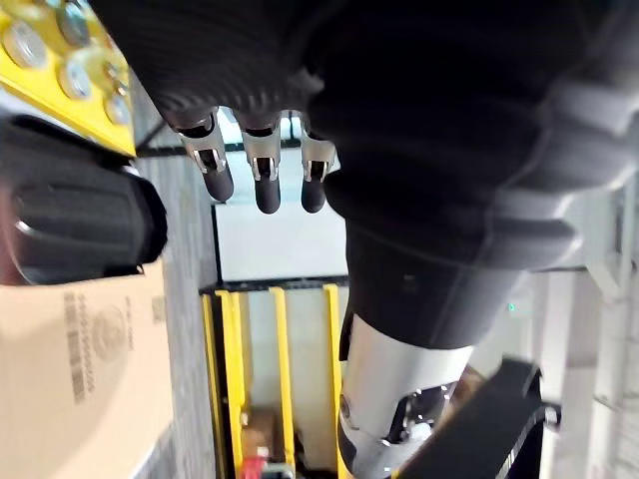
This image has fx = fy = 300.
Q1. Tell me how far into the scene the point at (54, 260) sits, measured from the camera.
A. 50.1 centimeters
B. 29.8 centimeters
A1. B

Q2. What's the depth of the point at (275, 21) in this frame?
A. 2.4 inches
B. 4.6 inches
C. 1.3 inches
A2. A

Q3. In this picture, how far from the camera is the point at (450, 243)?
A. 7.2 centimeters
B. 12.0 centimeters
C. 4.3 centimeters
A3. A

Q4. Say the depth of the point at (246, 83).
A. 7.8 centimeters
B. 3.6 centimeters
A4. A

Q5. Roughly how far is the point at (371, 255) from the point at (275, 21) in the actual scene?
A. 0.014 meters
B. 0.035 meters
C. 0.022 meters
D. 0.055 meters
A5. D

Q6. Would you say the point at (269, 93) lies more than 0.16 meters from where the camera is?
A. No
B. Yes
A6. A

